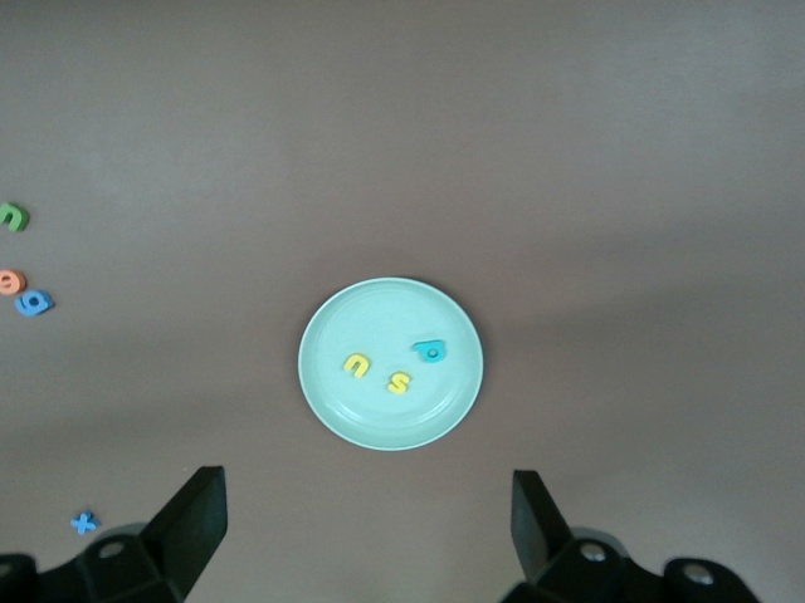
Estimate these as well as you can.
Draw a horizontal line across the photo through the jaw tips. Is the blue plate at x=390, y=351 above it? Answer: yes
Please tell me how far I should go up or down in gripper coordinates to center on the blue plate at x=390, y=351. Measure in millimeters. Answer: down 37 millimeters
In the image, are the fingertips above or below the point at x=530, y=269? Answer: below
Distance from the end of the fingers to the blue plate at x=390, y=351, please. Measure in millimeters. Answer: approx. 378 millimeters
